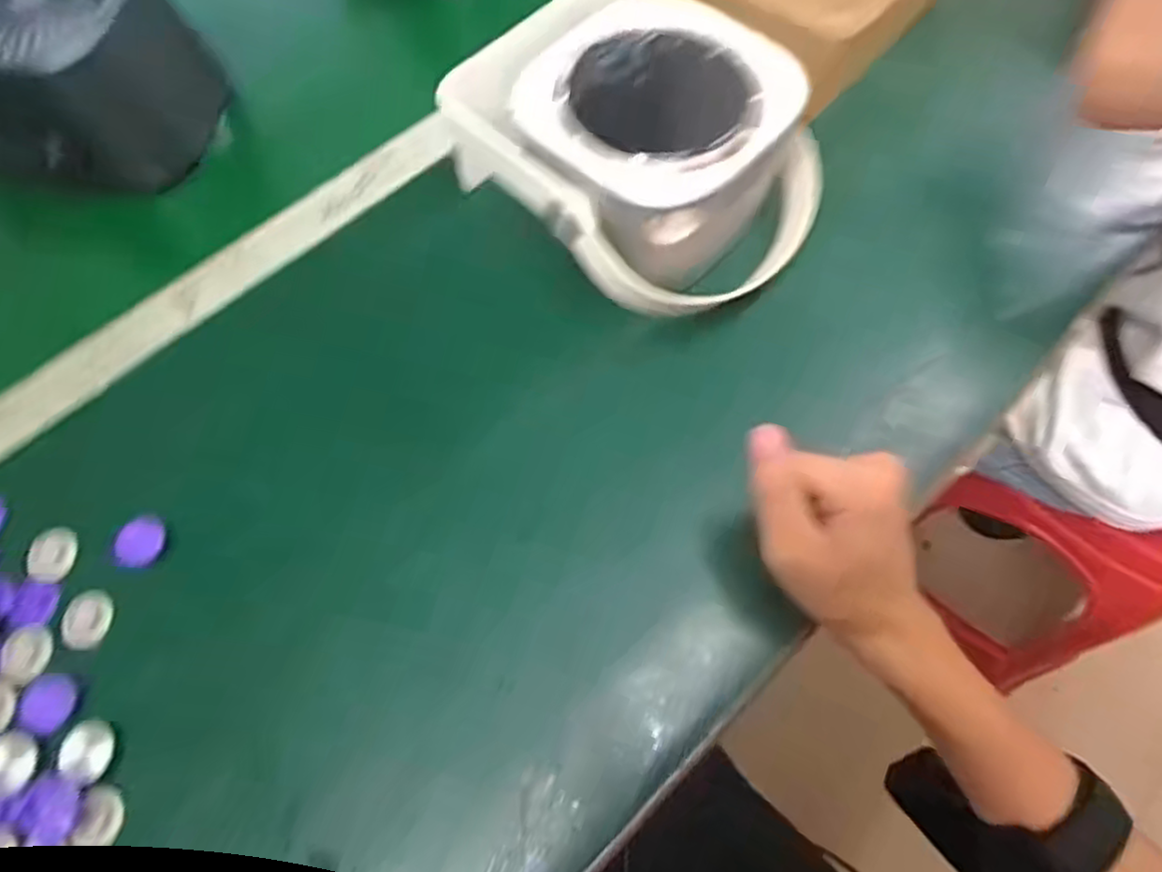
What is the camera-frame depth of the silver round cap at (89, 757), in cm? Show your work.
Opposite edges: (86, 720), (86, 786)
True span across the view ≈ 3.3 cm
Span in pixels = 786 - 720 = 66 px
Focal length ≈ 700 px
Distance = focal length · true span / span in pixels = 700 · 3.3 / 66 = 35.0 cm
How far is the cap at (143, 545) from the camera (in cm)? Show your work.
Opposite edges: (112, 543), (167, 543)
True span across the view ≈ 3.0 cm
Span in pixels = 167 - 112 = 55 px
Distance = focal length · true span / span in pixels = 700 · 3.0 / 55 = 38.2 cm
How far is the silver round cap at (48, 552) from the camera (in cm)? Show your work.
Opposite edges: (53, 528), (53, 583)
True span across the view ≈ 3.2 cm
Span in pixels = 583 - 528 = 55 px
Distance = focal length · true span / span in pixels = 700 · 3.2 / 55 = 40.7 cm
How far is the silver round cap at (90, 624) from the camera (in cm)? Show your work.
Opposite edges: (87, 591), (86, 650)
True span across the view ≈ 3.2 cm
Span in pixels = √((87 - 86)² + (650 - 591)²) = 59 px
Distance = focal length · true span / span in pixels = 700 · 3.2 / 59 = 38.0 cm
